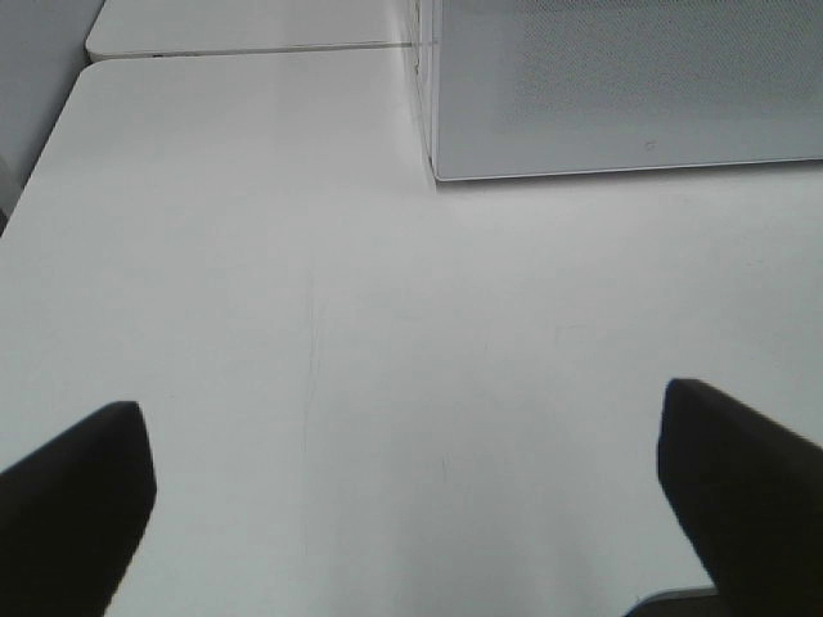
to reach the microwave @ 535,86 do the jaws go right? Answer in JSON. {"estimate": true}
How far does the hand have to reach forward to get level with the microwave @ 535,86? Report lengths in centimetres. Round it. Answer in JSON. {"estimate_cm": 39}
